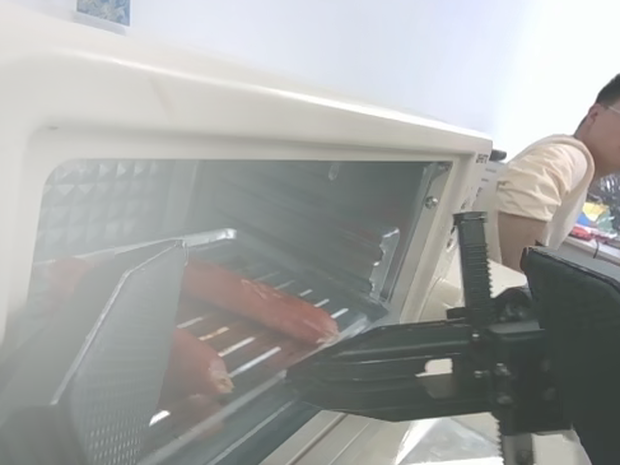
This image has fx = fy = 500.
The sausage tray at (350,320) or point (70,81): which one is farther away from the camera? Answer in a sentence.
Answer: Measured from the camera, the farther of the sausage tray at (350,320) and point (70,81) is the sausage tray at (350,320).
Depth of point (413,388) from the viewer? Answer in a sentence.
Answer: From the viewpoint of this photo, point (413,388) is 183mm away.
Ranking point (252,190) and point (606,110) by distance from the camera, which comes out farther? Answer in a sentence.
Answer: Out of point (252,190) and point (606,110), the one further from the camera is point (606,110).
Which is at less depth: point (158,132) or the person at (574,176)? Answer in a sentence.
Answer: Between the person at (574,176) and point (158,132), the nearer to the camera turns out to be point (158,132).
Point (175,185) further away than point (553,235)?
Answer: No
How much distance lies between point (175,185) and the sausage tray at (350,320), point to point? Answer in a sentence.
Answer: The sausage tray at (350,320) lies at a distance from point (175,185) of about 170mm.
